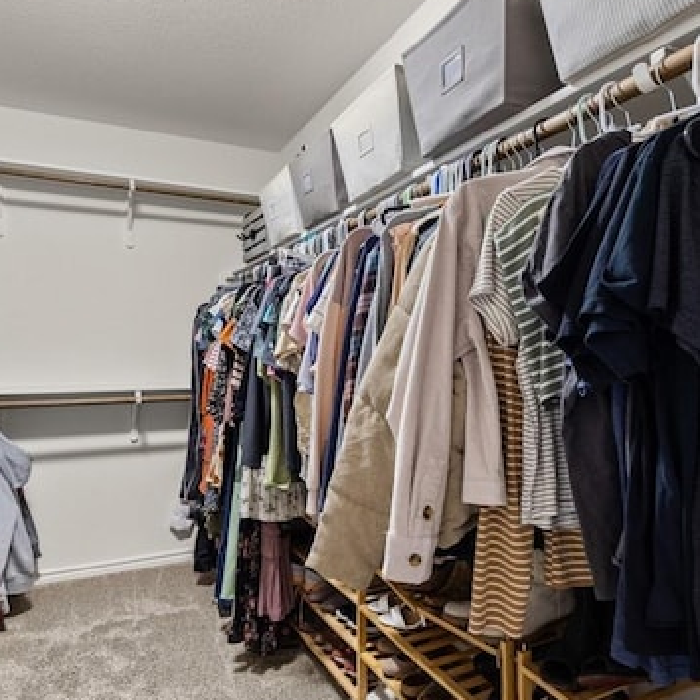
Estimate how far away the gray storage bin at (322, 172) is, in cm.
218.0
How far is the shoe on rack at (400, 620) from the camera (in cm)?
152.7
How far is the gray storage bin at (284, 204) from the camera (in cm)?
257.7
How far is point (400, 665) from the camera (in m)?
1.552
